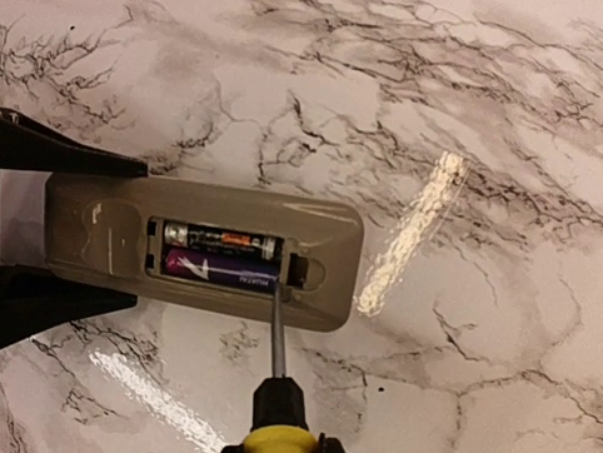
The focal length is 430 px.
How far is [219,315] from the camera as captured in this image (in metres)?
0.176

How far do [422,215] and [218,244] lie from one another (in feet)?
0.280

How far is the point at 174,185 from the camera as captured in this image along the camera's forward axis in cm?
15.3

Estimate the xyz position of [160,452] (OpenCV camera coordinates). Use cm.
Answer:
(-6.0, 9.8, 16.3)

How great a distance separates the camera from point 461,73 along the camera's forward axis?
0.628 ft

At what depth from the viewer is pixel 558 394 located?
15.3cm

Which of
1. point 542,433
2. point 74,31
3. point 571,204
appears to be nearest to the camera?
point 542,433

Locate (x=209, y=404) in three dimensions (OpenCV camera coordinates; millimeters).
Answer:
(-38, 74, 167)

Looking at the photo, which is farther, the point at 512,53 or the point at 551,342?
the point at 512,53

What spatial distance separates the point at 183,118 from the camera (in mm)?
200

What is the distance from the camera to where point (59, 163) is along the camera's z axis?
13.6cm

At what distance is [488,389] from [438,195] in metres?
0.084

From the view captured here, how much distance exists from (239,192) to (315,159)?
1.90 inches

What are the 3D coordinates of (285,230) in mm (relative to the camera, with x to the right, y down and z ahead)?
(-5, 2, 150)

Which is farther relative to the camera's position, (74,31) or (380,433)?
(74,31)

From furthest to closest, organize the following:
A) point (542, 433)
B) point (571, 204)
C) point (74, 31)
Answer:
point (74, 31) > point (571, 204) > point (542, 433)

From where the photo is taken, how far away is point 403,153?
18.5 centimetres

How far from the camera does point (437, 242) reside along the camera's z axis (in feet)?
0.572

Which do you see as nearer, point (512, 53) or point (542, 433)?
point (542, 433)

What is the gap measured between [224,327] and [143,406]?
0.052 m

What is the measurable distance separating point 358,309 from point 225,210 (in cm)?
6.6

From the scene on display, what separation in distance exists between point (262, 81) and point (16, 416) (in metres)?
0.211

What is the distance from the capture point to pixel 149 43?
21.4 centimetres
